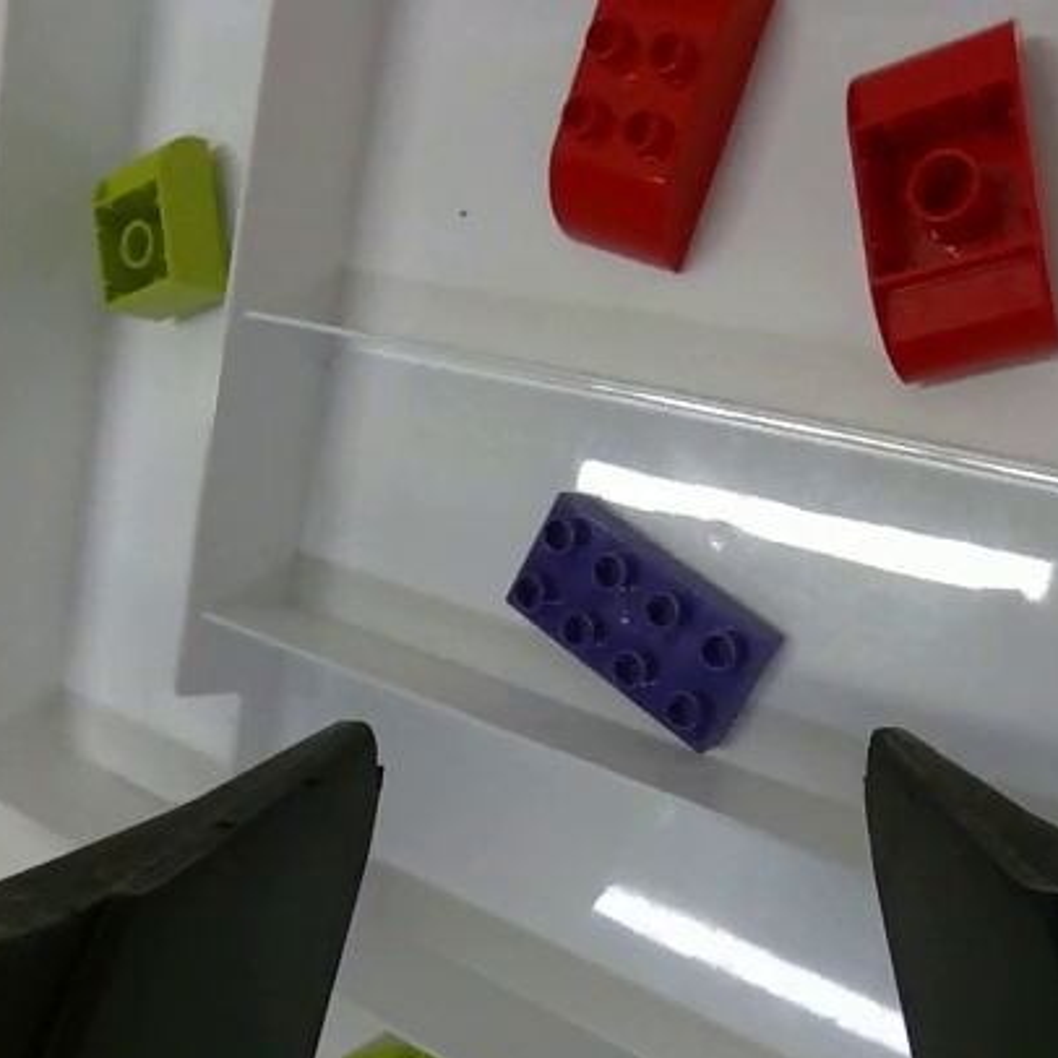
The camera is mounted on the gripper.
Which way should I push the yellow-green lego at [160, 241] to get it farther from the purple brick at [665, 637]: left or right, from the camera's view? Answer: Left
To bring the yellow-green lego at [160, 241] to the middle of the view, should the image content be dragged right or left? Answer: Right
If this picture were rotated 90 degrees clockwise, which of the yellow-green lego at [160, 241] or the purple brick at [665, 637] would be further left? Answer: The purple brick
